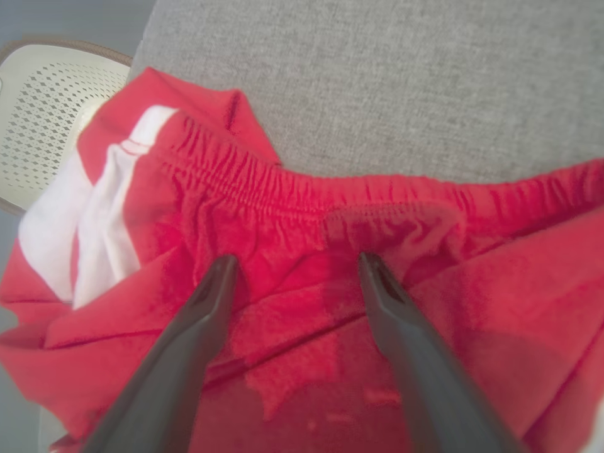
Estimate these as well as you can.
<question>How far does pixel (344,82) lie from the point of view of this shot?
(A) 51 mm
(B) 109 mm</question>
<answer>(B)</answer>
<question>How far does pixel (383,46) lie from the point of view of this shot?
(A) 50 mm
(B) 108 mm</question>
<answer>(B)</answer>
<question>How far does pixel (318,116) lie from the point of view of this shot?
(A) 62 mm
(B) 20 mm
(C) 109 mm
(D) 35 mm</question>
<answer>(C)</answer>
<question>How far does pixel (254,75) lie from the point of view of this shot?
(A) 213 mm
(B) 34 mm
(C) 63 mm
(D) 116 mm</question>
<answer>(D)</answer>
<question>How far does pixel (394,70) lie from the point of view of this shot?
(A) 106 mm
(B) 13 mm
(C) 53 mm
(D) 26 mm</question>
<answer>(A)</answer>
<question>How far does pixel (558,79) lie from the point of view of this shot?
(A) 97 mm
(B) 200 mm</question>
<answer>(A)</answer>
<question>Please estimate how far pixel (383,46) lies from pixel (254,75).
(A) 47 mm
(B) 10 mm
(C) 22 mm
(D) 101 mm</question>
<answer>(A)</answer>
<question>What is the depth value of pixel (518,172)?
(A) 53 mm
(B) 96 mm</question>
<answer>(B)</answer>
